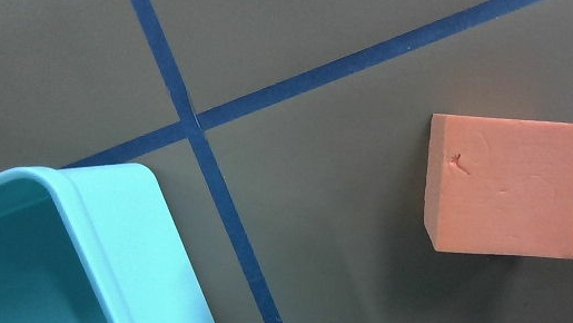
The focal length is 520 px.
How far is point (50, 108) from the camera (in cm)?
28.9
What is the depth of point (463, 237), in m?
0.231
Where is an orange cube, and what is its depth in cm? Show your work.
Location: (505, 178)
Edge pixels: (501, 254), (510, 120)
Size in pixels = √((510 - 501)² + (254 - 120)²) = 134 px
True size ≈ 6.0 cm
Distance = focal length · true size / size in pixels = 520 · 6.0 / 134 = 23.3 cm
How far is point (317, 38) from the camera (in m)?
0.280
